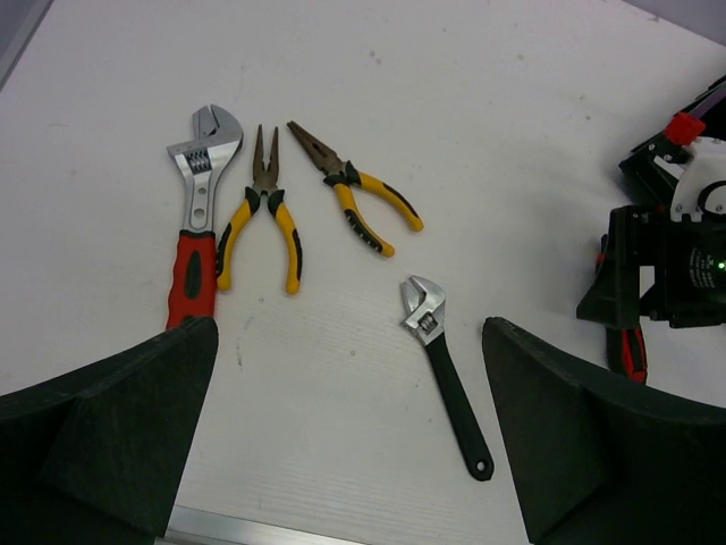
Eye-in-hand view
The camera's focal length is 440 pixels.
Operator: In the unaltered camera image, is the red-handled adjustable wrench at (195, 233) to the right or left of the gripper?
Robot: left
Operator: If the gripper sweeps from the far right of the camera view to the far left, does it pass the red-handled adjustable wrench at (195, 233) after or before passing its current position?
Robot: after
